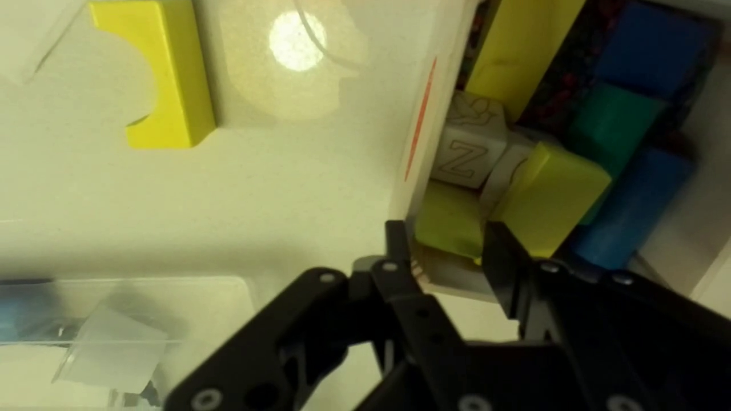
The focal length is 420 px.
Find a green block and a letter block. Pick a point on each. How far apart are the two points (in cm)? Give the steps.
Green block: at (613, 126), depth ≈ 17.0 cm
Letter block: at (472, 140), depth ≈ 16.6 cm
Gap across the image ≈ 5.9 cm
Depth gap = 17.0 − 16.6 = 0.4 cm
Distance = √(gap across the image² + depth gap²) = √(5.9² + 0.4²) = 5.9 cm
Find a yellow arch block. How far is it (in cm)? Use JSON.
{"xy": [185, 86], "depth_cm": 18.2}
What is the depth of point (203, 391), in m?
0.080
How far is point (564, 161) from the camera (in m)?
0.160
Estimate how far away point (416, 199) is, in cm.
15.8
